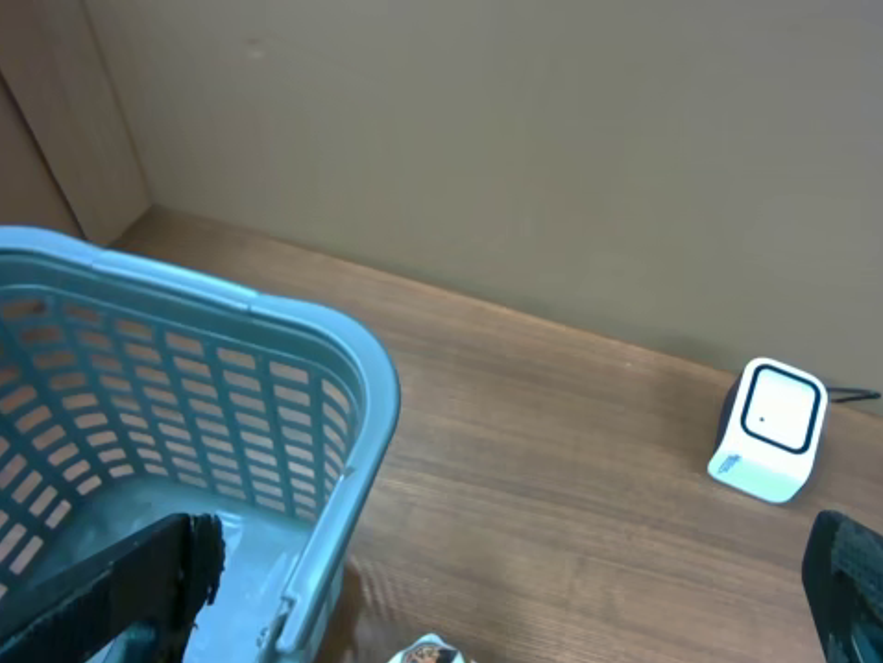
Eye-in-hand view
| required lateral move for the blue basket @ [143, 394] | left |
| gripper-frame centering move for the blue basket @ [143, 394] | 10.4 in left / 6.2 in down |
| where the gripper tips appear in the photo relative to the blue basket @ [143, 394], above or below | below |
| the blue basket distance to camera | 17.0 in |
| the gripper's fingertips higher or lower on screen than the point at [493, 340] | lower |
